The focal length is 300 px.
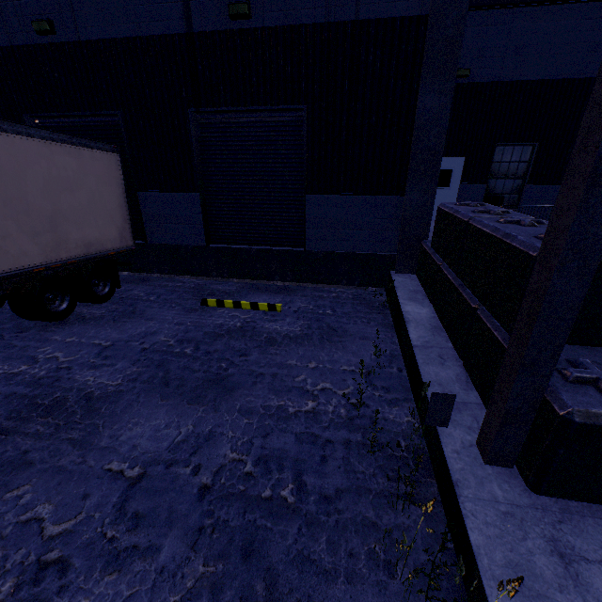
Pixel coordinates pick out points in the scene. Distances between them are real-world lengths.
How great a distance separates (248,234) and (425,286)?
509cm

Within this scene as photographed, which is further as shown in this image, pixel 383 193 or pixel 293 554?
pixel 383 193

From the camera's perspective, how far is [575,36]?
10141mm

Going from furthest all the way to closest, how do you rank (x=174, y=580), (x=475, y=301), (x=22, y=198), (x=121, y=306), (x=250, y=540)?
(x=121, y=306) → (x=22, y=198) → (x=475, y=301) → (x=250, y=540) → (x=174, y=580)

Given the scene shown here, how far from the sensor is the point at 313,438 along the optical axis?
12.4 feet

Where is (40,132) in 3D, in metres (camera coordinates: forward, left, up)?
(6.22, 5.38, 3.49)

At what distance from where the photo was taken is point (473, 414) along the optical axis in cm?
355

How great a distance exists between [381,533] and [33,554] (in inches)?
119

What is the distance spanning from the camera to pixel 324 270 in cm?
870

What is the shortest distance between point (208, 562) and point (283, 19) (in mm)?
9264

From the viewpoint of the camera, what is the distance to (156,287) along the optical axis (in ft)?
31.0

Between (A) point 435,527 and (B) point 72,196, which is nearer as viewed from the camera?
(A) point 435,527

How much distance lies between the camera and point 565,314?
2.24 metres

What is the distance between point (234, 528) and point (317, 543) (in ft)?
2.52

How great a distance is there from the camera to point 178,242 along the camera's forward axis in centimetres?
915

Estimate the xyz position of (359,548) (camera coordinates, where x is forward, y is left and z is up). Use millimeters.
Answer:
(2635, -515, -2170)

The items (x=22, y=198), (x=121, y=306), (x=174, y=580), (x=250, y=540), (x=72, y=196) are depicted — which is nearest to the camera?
(x=174, y=580)

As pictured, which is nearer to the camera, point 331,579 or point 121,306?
point 331,579

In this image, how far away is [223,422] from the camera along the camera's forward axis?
4031 mm

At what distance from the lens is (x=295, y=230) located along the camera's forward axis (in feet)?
28.2

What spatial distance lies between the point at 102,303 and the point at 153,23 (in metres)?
6.89

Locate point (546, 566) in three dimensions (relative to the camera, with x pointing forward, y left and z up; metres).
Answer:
(2.20, -1.79, -1.94)

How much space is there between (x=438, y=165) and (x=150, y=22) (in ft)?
24.6
